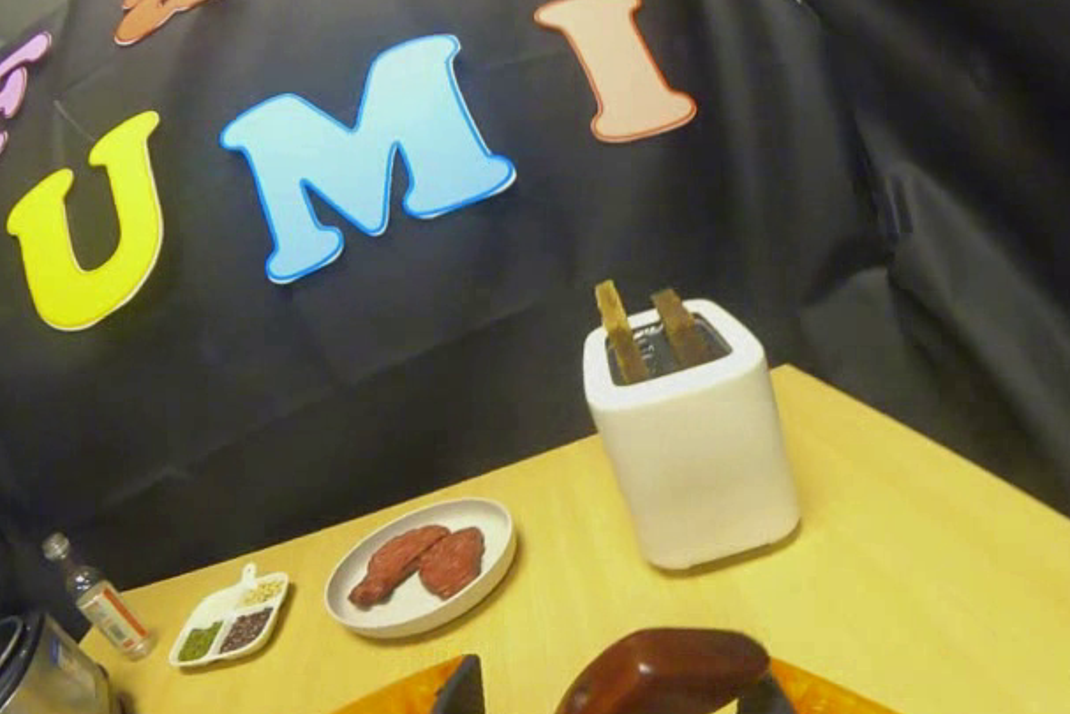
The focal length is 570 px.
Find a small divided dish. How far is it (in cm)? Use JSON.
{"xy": [228, 619], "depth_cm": 50.4}
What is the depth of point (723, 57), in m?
0.697
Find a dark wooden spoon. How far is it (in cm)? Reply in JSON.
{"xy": [630, 707], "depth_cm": 9.6}
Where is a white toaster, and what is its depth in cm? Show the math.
Position in the image: (693, 443)
Opposite edges: (602, 444), (776, 405)
Size in the image = √((776 - 602)² + (444 - 405)²) = 178 px
True size ≈ 11.2 cm
Distance = focal length × true size / size in the image = 570 × 11.2 / 178 = 35.9 cm
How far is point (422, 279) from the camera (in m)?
0.718
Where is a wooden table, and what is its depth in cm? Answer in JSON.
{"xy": [973, 609], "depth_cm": 27.1}
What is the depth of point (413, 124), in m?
0.645
